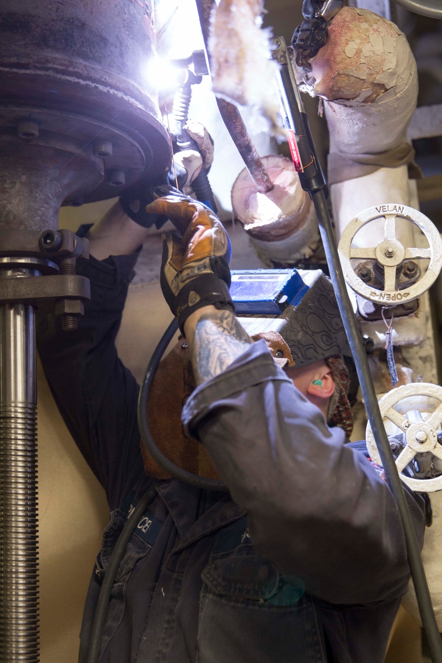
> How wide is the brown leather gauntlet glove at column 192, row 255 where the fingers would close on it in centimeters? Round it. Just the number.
10
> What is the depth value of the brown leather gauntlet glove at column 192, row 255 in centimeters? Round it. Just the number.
112
